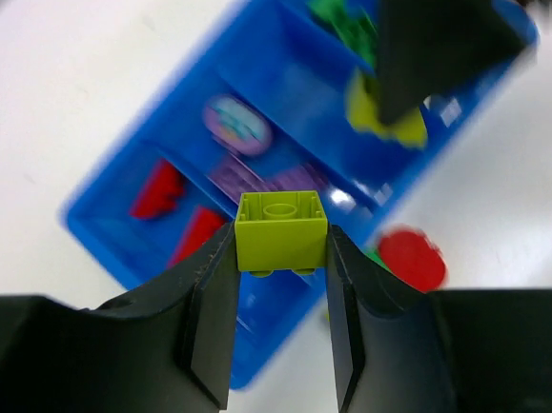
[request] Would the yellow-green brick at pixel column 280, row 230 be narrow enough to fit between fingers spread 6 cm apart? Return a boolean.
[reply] True
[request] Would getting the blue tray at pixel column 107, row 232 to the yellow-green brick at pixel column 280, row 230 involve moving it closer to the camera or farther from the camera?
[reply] Closer.
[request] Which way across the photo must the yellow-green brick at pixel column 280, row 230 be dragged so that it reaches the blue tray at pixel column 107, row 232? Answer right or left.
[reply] Left.
